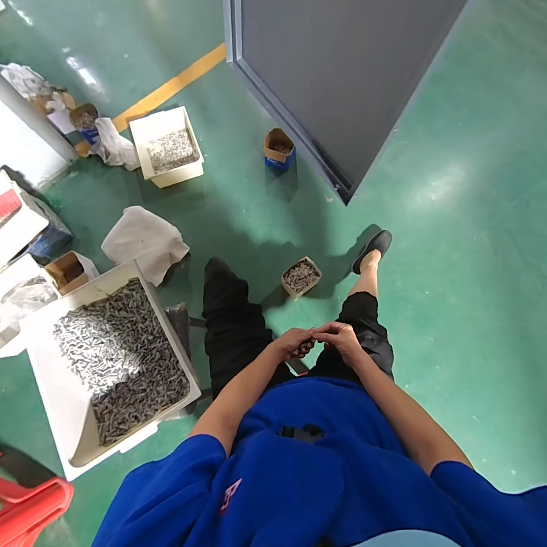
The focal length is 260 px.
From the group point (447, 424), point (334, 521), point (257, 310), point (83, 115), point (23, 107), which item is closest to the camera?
point (334, 521)

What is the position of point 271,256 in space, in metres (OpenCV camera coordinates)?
(-0.009, -0.074, 1.177)

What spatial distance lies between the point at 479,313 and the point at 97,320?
1387 millimetres

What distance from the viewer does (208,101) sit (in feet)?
4.75

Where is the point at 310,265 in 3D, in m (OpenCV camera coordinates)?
(0.150, -0.033, 1.063)

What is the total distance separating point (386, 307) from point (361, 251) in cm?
26.6

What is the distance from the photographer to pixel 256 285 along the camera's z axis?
114.1 centimetres

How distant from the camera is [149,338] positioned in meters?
0.65

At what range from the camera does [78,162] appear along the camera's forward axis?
1351 mm

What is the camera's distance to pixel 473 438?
99.8 centimetres

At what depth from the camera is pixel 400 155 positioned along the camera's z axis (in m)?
1.34

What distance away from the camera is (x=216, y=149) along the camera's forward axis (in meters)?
1.37

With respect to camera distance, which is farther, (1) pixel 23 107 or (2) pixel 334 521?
(1) pixel 23 107

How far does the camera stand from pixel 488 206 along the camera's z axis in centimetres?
125.4

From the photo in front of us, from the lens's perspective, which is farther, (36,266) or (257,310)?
(36,266)

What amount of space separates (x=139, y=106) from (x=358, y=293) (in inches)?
60.28

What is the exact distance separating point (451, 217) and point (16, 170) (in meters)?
2.04

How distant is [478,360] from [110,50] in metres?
2.58

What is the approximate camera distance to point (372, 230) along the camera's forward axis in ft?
4.07

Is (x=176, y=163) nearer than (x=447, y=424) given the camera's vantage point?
No

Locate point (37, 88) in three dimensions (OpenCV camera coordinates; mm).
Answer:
(-1331, -1044, 1481)

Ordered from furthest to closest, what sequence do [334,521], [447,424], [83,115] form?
1. [83,115]
2. [447,424]
3. [334,521]

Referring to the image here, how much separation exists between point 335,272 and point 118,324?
850mm
